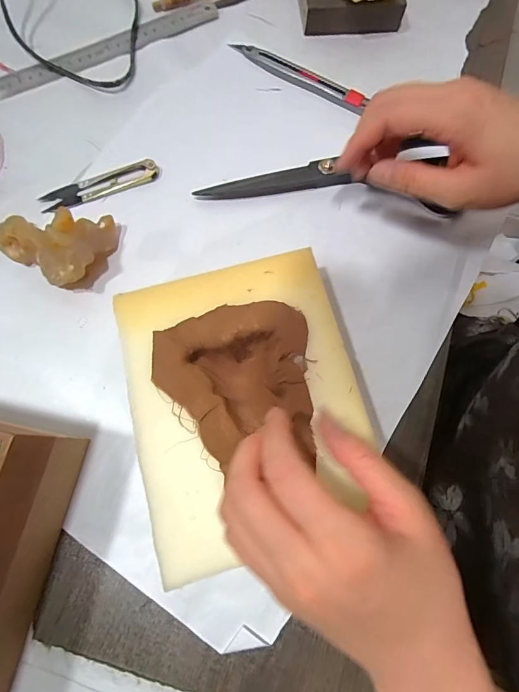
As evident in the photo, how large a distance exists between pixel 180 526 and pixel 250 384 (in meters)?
0.102

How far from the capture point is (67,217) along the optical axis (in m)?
0.267

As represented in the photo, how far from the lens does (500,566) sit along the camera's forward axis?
19.8cm

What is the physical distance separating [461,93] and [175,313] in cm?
22.4

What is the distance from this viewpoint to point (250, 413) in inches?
10.30

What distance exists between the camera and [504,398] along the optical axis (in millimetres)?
229

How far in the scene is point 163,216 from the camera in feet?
1.070

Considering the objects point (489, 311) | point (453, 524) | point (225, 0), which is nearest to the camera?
point (453, 524)

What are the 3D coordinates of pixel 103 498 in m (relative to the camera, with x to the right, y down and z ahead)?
(-0.113, 0.110, 0.271)

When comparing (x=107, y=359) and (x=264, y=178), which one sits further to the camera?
(x=264, y=178)

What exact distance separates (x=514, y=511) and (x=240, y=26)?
479 millimetres

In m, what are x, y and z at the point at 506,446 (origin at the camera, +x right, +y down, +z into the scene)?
(0.143, 0.058, 0.216)

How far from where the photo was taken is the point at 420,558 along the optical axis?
17.0 cm

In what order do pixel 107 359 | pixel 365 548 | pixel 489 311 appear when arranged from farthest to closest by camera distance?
pixel 489 311
pixel 107 359
pixel 365 548

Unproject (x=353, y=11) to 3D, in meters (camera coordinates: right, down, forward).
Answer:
(0.090, -0.320, 0.358)

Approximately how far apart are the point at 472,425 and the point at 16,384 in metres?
0.330

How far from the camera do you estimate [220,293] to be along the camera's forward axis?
26.5 cm

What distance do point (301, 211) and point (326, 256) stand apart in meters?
0.048

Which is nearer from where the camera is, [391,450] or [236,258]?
[391,450]

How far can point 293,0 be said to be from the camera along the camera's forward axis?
1.309ft

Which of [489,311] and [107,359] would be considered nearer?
[107,359]

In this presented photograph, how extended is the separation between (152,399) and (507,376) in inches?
8.98

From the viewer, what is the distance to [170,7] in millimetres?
391
